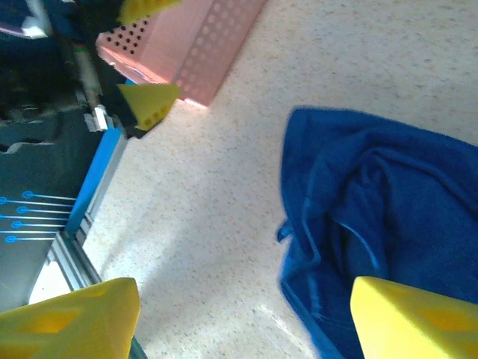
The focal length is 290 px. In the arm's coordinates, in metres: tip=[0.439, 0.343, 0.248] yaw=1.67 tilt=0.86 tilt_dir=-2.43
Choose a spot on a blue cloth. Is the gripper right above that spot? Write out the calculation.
Blue cloth: at (381, 191)
Where the gripper would land: (371, 260)
Offset right in the picture: about 0.013 m
Offset up in the picture: about 0.061 m
Picture right, in the arm's axes = (cos(yaw), sin(yaw)) = (cos(1.67), sin(1.67)) = (-0.099, 0.995)
Picture up, in the arm's axes = (-sin(yaw), cos(yaw)) = (-0.995, -0.099)
Move = offset right * picture right + offset up * picture up = 0.013 * (-0.099, 0.995) + 0.061 * (-0.995, -0.099) = (-0.062, 0.007) m
Target = tip + move = (0.439, 0.343) + (-0.062, 0.007) = (0.377, 0.350) m
Distance to move = sqrt((-0.062)^2 + 0.007^2) = 0.062 m
Lined up (within 0.02 m)? 0.062 >= 0.02, so no
